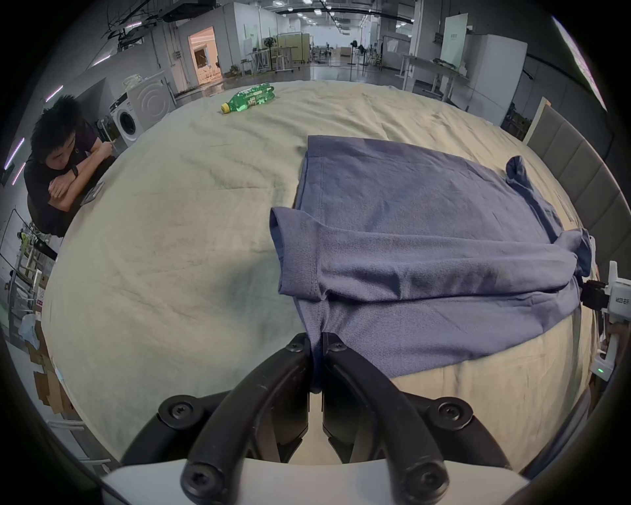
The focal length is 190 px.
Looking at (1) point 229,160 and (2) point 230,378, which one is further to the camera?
(1) point 229,160

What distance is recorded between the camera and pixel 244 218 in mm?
181

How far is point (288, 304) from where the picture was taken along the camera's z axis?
13.9cm

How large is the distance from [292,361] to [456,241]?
0.19m

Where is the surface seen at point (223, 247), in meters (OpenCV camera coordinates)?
(-0.088, -0.005, 0.164)

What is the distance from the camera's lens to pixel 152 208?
20.0 centimetres

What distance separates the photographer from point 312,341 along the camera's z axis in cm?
9.7

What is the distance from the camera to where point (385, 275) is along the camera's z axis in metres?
0.14

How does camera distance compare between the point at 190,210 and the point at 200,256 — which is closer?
the point at 200,256

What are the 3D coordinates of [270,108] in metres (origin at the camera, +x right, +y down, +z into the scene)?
(-0.108, -0.351, 0.358)

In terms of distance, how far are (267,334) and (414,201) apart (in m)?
0.20

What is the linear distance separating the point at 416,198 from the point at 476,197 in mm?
112

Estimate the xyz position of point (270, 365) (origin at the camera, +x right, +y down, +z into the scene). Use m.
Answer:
(-0.020, 0.049, 0.071)

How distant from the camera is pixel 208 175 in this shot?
0.734ft

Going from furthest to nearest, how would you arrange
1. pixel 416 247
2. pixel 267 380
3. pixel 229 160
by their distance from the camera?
1. pixel 229 160
2. pixel 416 247
3. pixel 267 380

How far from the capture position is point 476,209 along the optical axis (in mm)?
183

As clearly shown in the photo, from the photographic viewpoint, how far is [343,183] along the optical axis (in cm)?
20.1

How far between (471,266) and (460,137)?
40.1cm

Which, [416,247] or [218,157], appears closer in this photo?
[416,247]

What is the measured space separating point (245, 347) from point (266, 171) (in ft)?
0.65

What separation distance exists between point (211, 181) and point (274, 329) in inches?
8.16

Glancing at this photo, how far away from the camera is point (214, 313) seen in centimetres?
13.4

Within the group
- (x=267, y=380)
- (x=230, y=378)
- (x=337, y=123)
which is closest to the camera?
(x=267, y=380)
